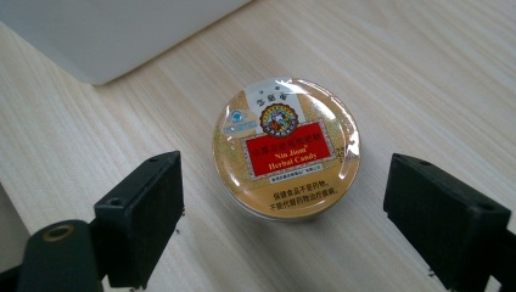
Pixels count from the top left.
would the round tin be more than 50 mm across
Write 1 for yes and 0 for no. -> 1
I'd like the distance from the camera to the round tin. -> Around 126 mm.
